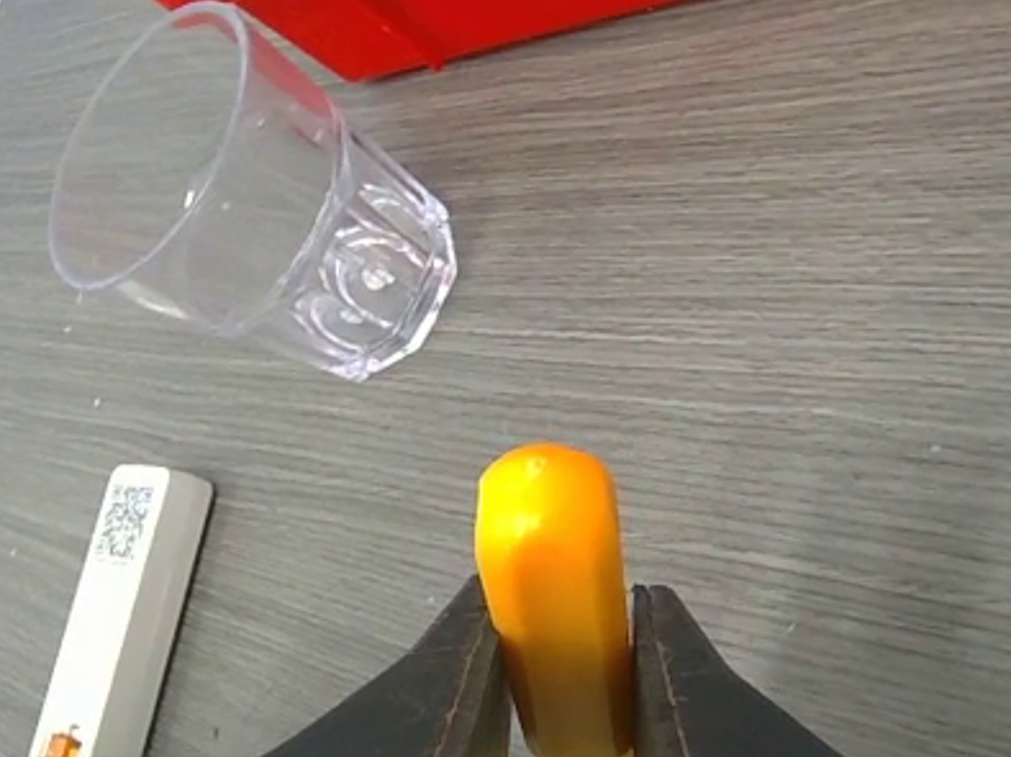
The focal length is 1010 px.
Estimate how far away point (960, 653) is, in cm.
19.7
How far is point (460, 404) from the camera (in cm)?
29.3
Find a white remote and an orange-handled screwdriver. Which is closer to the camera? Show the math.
White remote: at (155, 509), depth ~ 32.9 cm
Orange-handled screwdriver: at (547, 514), depth ~ 10.3 cm
Compare the depths: 10.3 < 32.9
Answer: orange-handled screwdriver
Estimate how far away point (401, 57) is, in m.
0.334
